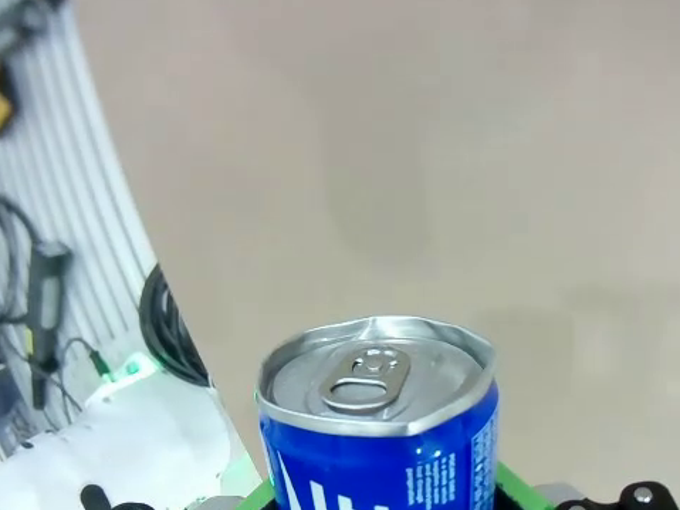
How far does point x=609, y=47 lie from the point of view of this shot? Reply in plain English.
Its depth is about 0.226 metres.
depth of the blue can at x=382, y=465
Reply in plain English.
Maybe 0.084 metres.
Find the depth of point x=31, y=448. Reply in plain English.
0.377 metres.
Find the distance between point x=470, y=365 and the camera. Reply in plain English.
I'd estimate 0.101 metres.
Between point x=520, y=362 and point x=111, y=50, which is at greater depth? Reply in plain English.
Looks like point x=111, y=50.
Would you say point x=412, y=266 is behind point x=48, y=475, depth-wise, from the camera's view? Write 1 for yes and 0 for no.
0
